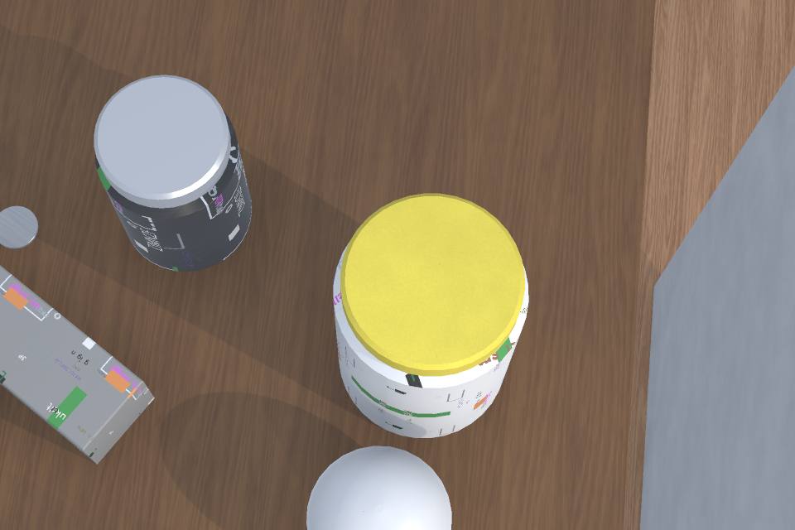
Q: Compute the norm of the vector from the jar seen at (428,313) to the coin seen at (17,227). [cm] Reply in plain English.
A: I'd say 25.7 cm.
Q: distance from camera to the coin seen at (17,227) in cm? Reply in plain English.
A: The coin seen at (17,227) sits about 75.1 cm away.
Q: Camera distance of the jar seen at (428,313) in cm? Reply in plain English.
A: Roughly 60.1 cm.
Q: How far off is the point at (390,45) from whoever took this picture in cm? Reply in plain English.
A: The depth is 78.6 cm.
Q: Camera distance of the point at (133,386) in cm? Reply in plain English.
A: It's 69.0 cm away.
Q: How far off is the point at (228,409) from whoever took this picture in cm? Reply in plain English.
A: About 72.6 cm.
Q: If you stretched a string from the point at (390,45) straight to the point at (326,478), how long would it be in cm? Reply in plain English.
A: I get 24.6 cm.
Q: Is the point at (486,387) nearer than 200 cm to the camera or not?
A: yes
